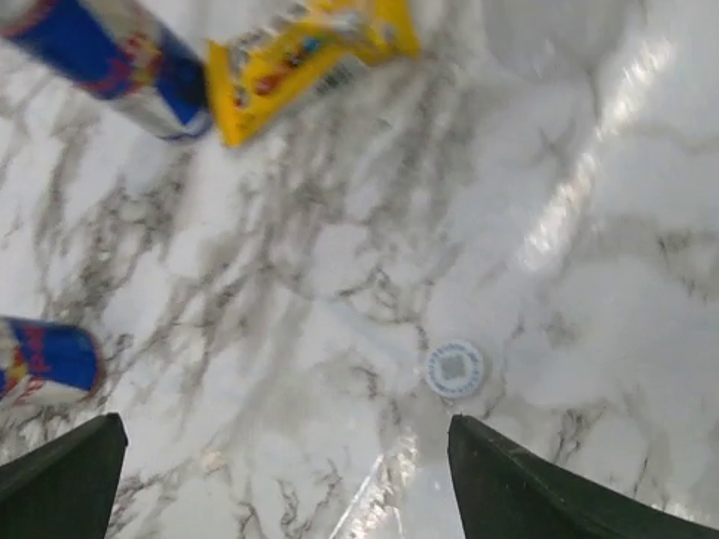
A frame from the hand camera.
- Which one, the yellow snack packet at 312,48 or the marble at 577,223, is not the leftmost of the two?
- the marble
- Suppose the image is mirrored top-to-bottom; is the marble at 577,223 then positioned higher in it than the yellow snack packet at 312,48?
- yes
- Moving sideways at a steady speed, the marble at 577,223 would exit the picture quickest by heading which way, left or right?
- right
